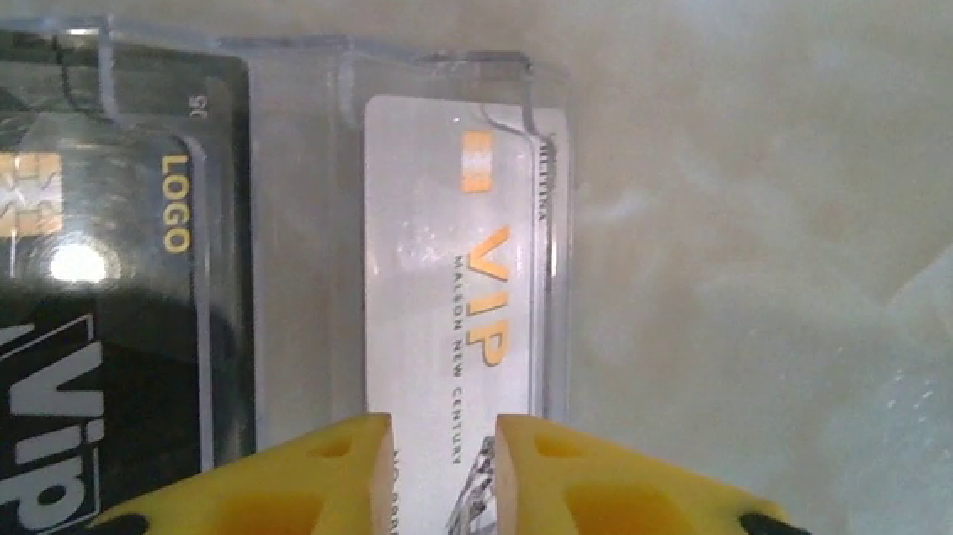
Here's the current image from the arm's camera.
Putting the white card seen at (x=450, y=275) and the black card seen at (x=56, y=293) in a lunchbox without changing their sideways order in the image, on which side does the black card seen at (x=56, y=293) end up: left or right?
Left
Which horizontal direction in the camera image points from the white card seen at (x=450, y=275) toward the black card seen at (x=56, y=293): right or left?
Left
